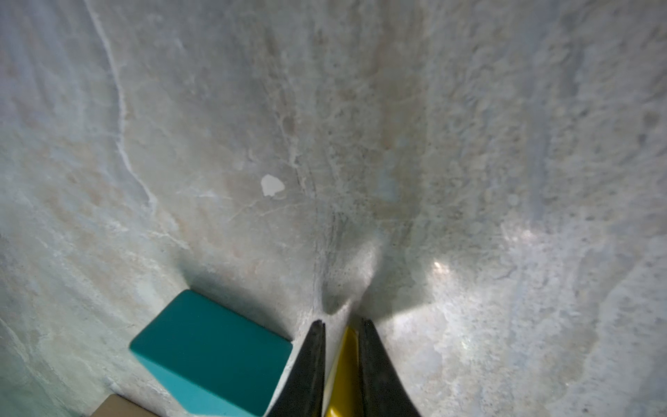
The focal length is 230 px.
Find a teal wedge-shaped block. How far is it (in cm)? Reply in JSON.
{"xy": [216, 359], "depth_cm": 9.4}
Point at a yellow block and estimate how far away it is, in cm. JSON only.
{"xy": [346, 394], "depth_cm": 7.3}
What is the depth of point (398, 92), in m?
0.062
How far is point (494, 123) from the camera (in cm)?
6.1
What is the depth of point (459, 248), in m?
0.077
